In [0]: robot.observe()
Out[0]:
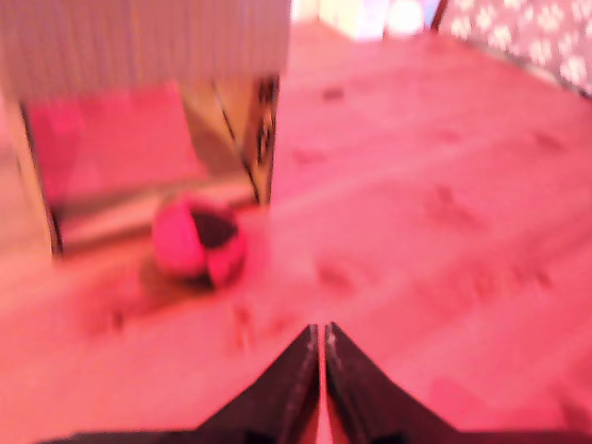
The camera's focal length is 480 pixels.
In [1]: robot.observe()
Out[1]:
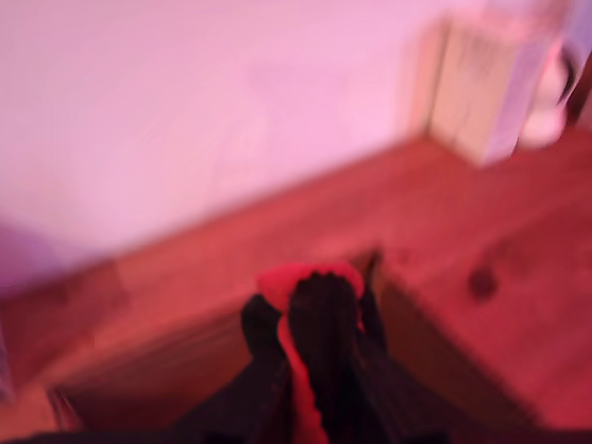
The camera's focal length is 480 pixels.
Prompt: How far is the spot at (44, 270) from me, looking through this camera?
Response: 0.471m

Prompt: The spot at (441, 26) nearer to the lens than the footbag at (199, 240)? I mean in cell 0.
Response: No

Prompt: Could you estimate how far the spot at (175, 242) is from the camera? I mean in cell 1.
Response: 0.514m

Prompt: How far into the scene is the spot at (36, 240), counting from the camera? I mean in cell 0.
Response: 0.334m

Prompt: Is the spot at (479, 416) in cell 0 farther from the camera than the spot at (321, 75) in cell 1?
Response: No

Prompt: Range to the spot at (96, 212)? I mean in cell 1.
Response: 0.465m

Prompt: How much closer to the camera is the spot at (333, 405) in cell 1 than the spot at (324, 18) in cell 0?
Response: 0.670m

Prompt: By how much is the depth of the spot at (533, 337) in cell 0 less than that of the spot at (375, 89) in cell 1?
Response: 0.256m

